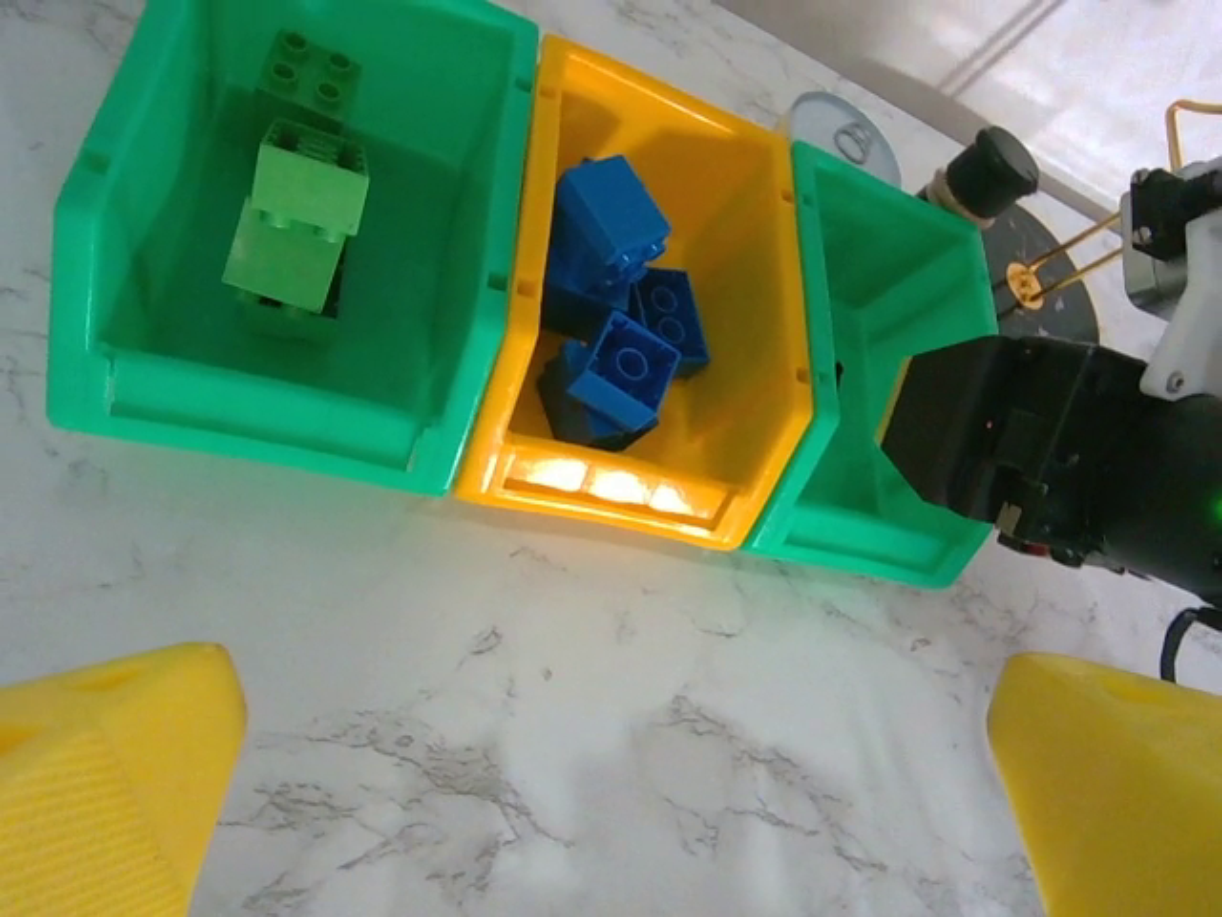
Prompt: Horizontally in the camera view, the space between the green lego located at (312, 176) and the blue brick located at (608, 228) lies on which side of the green lego located at (312, 176), left or right?
Response: Right.

Prompt: To get rid of the green lego located at (312, 176) with a single half-width crop, which side should I cut away, left or right?
Response: Left.

